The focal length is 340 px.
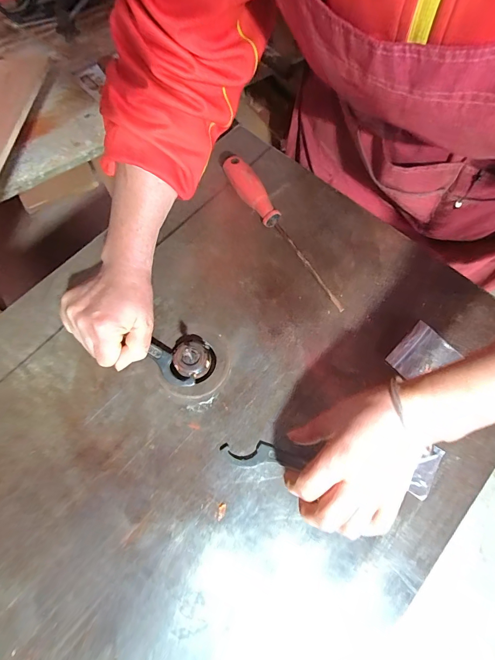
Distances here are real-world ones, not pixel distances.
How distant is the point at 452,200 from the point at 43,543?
0.577 meters

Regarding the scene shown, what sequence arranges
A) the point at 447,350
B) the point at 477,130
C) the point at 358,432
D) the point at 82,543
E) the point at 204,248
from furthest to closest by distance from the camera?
the point at 204,248, the point at 447,350, the point at 82,543, the point at 358,432, the point at 477,130

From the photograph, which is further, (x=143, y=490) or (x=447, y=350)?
(x=447, y=350)

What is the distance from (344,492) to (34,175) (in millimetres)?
674

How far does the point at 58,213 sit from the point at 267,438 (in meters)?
1.442

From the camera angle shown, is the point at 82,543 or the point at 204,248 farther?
the point at 204,248

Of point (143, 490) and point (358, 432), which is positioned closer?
point (358, 432)

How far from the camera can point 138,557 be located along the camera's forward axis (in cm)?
33.8

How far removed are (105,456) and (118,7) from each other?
0.422 metres

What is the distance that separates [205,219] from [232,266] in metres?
0.085

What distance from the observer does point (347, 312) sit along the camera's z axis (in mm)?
426

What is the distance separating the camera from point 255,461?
36.3 centimetres

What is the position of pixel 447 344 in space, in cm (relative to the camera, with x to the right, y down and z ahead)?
(23.9, 1.7, 41.1)

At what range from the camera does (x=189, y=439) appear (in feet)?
1.236

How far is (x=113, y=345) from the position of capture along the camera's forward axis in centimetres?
36.4

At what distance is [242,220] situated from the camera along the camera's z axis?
1.563 feet

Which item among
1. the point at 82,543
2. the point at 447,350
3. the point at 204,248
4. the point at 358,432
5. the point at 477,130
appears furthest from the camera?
the point at 204,248

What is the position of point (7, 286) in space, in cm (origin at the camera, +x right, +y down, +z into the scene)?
(-89.1, -16.3, 128.3)

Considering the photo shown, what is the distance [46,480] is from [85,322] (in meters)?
0.172

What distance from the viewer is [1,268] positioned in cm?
125.1

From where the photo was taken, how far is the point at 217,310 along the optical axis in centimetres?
42.6

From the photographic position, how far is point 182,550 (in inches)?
13.37

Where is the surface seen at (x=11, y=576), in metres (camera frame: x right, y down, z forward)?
(-0.228, 0.237, 0.332)
